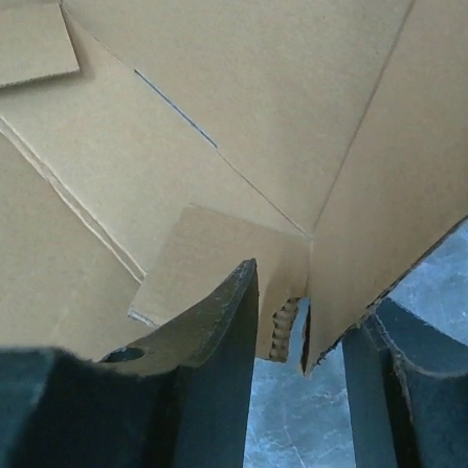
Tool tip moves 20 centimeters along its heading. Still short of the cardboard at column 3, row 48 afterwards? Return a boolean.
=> False
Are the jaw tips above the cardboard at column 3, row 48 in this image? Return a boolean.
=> False.
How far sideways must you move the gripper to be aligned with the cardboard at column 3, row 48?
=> 12.8 centimeters to the left.
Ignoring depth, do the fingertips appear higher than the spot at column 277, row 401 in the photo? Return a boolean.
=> True.
